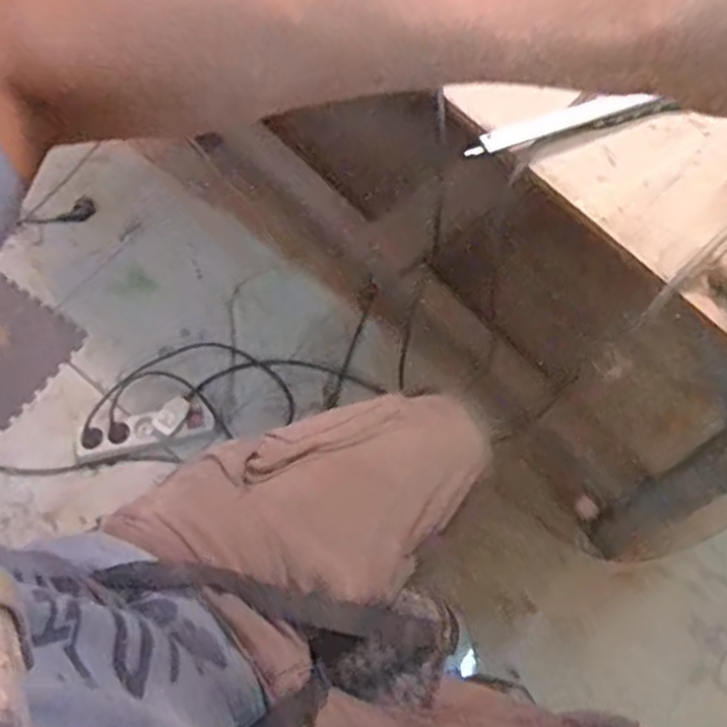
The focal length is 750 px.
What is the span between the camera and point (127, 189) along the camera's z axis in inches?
56.09

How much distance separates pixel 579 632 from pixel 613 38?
1.036 meters

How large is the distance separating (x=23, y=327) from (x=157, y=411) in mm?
311

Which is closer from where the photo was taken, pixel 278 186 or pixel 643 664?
pixel 643 664

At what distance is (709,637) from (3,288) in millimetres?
1271

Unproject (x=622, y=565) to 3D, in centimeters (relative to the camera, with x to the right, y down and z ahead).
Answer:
(38.4, 29.8, 111.0)

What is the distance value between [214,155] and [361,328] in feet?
1.391

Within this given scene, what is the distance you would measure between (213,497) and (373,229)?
2.565ft

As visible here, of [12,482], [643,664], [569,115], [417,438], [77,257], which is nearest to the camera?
[569,115]

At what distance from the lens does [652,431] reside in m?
1.075

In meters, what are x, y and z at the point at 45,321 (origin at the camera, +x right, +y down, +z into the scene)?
(-0.560, -0.074, 1.320)

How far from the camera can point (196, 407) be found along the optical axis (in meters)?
1.226

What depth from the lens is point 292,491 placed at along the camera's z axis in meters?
0.633

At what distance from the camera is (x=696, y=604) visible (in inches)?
42.26

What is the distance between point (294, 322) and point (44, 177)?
56.3cm

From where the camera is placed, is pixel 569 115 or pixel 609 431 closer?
pixel 569 115

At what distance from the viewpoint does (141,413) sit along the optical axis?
1.244 metres

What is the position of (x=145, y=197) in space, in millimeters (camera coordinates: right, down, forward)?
(-410, -313, 1414)

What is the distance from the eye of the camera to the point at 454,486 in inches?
28.38

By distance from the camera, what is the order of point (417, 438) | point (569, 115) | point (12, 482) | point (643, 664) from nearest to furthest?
point (569, 115)
point (417, 438)
point (643, 664)
point (12, 482)

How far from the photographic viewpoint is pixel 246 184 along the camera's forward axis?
1.363 metres

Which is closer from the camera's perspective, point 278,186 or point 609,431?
point 609,431

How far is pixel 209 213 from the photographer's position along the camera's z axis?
1.376 m
